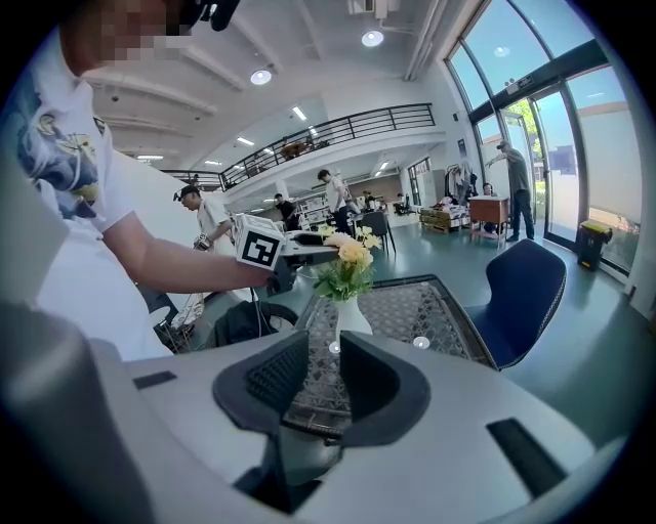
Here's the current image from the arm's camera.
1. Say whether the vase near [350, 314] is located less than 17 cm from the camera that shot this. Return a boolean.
False
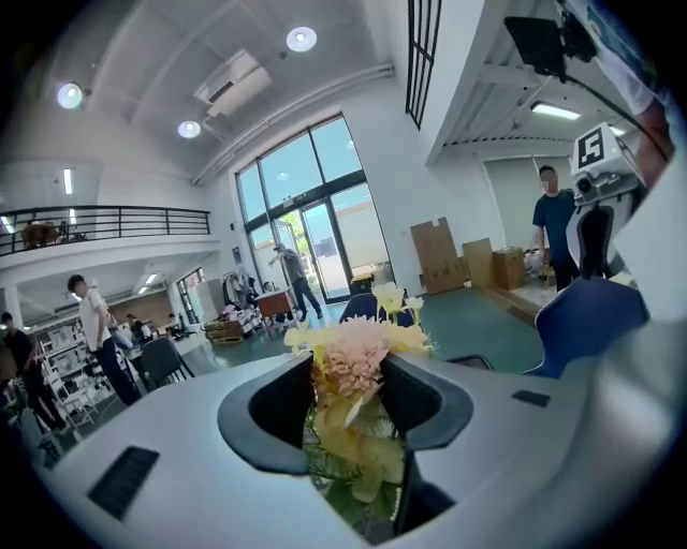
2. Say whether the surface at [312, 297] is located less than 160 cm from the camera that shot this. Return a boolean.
False
